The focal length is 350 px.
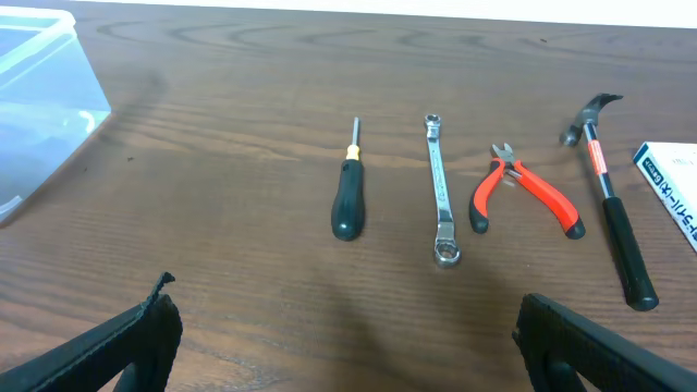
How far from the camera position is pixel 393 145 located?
33.6 centimetres

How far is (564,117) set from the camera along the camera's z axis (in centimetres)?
36.3

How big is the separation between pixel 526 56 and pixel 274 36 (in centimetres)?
33.7

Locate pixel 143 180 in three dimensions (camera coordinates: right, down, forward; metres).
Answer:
(-0.178, -0.013, 0.309)

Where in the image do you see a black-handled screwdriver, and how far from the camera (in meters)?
[349, 185], 0.279 meters

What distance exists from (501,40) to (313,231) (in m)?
0.396

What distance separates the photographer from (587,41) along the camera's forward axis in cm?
47.6

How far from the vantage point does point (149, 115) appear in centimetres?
37.2

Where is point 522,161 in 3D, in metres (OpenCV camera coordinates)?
(0.161, -0.030, 0.320)

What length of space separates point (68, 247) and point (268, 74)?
273mm

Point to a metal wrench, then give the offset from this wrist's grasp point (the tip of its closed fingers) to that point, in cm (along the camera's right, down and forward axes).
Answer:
[439, 191], offset (7.7, -3.8, 19.5)

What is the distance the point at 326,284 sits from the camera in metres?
0.241

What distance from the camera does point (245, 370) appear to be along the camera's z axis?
20.5cm

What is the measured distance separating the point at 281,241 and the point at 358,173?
8.3cm

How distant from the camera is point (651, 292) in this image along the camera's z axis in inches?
8.67

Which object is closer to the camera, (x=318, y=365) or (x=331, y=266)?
(x=318, y=365)

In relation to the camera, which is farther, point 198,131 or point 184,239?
point 198,131

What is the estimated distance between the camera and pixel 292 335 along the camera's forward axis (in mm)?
218

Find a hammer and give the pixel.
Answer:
(610, 207)

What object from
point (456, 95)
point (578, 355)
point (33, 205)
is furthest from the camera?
point (456, 95)
